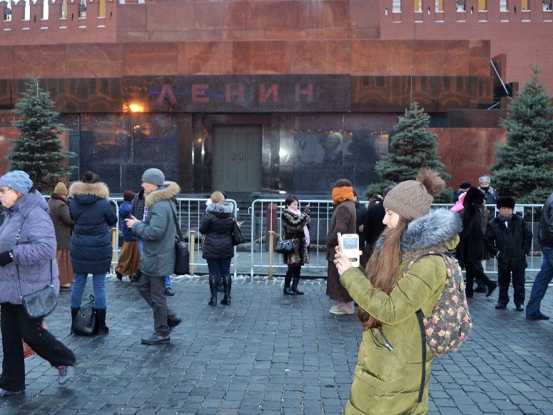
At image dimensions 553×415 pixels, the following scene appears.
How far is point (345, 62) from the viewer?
16595mm

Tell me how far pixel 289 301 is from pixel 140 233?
2.86m

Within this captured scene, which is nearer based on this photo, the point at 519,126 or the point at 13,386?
the point at 13,386

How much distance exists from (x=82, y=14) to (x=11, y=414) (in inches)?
989

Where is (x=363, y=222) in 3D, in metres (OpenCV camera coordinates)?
(0.95, 0.16, 7.77)

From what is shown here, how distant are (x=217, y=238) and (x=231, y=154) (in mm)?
9532

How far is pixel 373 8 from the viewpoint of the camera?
1800 cm

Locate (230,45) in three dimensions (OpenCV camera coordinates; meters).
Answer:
(-1.09, -3.85, 16.47)

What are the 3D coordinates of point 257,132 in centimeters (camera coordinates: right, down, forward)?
(-46, -183, 1697)

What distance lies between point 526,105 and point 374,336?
45.5 ft

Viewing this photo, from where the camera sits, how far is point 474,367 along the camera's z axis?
5.60m

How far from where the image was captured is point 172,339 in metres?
6.16

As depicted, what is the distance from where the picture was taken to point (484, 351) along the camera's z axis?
610 cm

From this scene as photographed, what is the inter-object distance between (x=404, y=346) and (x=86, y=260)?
3.77 meters

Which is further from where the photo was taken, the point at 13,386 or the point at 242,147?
the point at 242,147

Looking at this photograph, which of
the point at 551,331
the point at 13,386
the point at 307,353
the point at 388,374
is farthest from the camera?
the point at 551,331

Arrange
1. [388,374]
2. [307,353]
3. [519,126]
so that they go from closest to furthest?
[388,374] → [307,353] → [519,126]

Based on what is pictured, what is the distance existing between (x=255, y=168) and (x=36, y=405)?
1299cm

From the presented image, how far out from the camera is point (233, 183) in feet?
56.4

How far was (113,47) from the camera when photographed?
54.1 feet

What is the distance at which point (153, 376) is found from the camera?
5049 mm

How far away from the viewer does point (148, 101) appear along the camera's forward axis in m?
16.1

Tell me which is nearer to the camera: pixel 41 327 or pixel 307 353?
pixel 41 327
